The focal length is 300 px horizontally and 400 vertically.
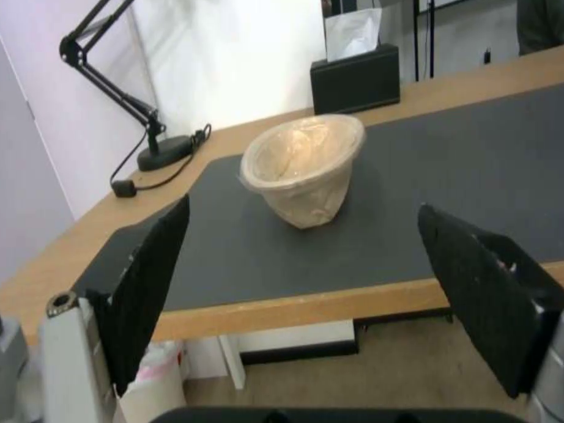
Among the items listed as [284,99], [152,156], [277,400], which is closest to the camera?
[152,156]

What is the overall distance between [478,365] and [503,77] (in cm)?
78.5

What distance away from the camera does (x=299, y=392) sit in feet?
3.72

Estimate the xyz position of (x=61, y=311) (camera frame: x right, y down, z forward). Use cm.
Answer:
(-5.6, 1.9, 7.4)

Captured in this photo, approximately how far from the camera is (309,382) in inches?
45.48

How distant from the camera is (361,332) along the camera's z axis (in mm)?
1278

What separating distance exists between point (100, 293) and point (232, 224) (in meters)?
0.34

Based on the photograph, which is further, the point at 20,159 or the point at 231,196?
the point at 20,159

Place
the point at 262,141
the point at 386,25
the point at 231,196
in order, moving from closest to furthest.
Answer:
the point at 262,141 < the point at 231,196 < the point at 386,25

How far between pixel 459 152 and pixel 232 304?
0.36 metres

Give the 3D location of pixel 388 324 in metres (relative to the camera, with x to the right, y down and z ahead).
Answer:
(0.461, 0.368, 1.278)

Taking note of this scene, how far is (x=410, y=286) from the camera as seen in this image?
10.40 inches

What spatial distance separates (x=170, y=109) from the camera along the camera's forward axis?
2.995ft

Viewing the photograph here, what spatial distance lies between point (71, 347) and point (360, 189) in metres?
0.38

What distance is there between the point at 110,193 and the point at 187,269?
15.73 inches

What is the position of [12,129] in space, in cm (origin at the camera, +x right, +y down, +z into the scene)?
(-79.2, -18.0, 86.0)

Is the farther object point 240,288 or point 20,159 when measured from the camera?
point 20,159

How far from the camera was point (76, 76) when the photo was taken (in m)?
0.89

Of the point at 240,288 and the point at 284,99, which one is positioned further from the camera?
the point at 284,99

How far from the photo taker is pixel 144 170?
2.406 ft

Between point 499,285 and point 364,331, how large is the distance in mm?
1291

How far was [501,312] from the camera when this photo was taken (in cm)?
8.2

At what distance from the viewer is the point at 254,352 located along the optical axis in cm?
127.3
